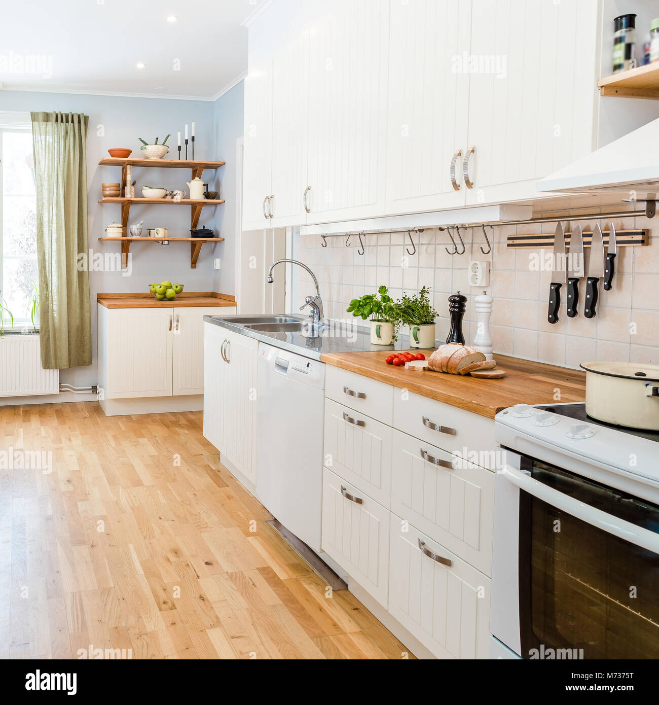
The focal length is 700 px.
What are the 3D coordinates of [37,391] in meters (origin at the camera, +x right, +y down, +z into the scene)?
(-2.41, 0.32, 5.80)

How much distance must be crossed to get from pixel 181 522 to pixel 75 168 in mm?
3543

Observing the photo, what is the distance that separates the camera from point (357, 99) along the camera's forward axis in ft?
9.46

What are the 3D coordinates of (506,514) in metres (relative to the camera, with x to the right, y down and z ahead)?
(0.42, 0.38, 1.66)

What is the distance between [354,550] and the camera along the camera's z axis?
96.3 inches

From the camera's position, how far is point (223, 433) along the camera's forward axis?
3.97m

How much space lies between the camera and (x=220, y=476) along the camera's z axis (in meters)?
4.03

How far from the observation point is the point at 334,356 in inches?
100

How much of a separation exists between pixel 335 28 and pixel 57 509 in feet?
8.53

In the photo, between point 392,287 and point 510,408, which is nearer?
point 510,408

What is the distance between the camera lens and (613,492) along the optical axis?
1.35 meters

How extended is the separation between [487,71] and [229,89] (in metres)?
3.95

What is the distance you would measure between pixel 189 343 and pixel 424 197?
352cm

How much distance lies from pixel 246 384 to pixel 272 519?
0.68 metres

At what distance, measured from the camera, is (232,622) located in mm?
2371

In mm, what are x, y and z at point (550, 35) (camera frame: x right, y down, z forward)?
(568, -815, 1809)

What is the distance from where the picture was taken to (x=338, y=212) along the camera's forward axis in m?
3.07

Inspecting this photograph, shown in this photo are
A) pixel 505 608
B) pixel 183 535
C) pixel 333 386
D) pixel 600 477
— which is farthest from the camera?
pixel 183 535

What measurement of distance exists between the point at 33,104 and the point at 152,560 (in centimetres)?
435

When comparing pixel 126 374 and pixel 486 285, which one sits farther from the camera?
pixel 126 374

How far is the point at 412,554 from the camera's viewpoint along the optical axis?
81.9 inches
